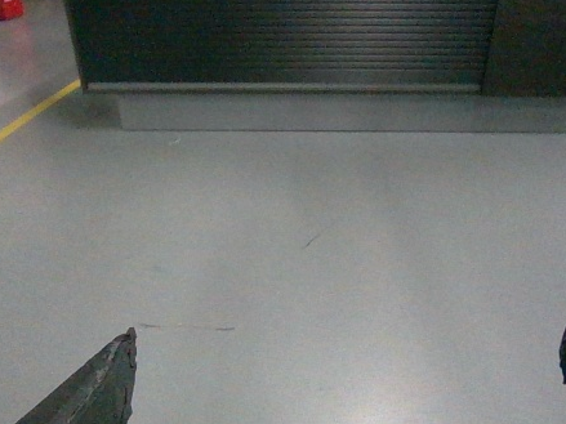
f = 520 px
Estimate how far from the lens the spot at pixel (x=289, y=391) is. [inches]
approx. 32.5 in
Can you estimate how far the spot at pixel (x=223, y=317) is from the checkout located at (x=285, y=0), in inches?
approx. 42.1 in
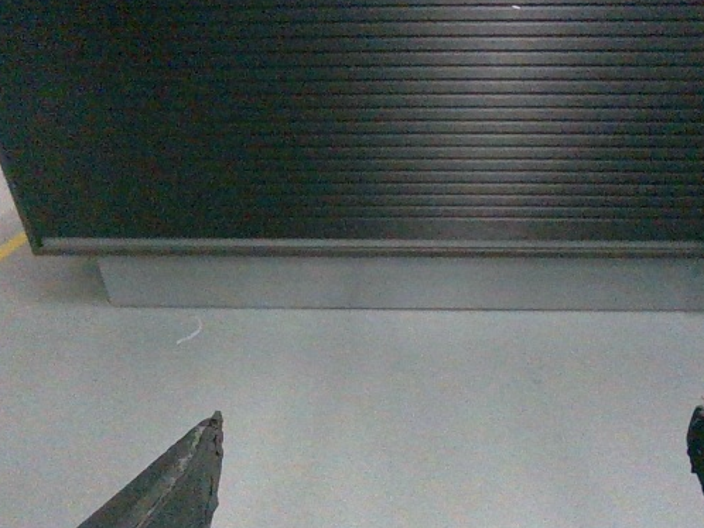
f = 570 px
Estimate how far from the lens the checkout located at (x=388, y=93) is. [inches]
approx. 37.0 in
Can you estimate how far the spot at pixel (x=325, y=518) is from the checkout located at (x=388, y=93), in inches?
approx. 25.9 in
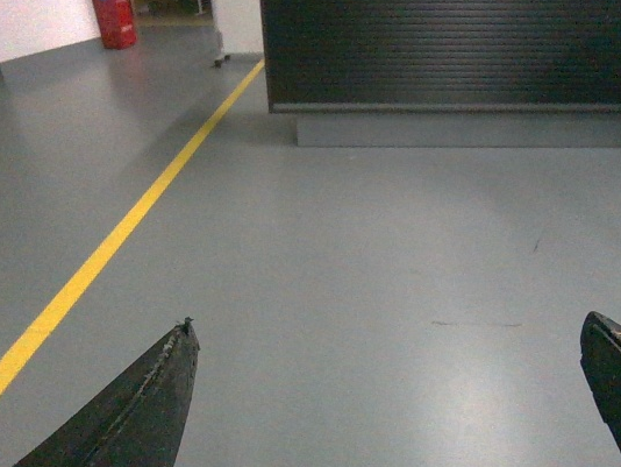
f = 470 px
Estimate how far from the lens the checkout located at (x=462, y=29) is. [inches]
approx. 62.8 in
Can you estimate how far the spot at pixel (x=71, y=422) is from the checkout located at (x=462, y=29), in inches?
approx. 70.1 in
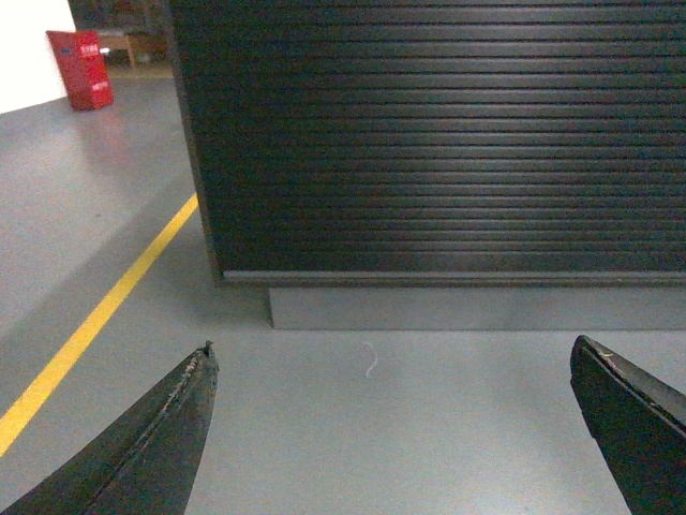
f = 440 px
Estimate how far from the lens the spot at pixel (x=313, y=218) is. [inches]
approx. 31.0 in
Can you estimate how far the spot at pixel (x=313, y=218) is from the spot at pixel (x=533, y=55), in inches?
approx. 17.3 in
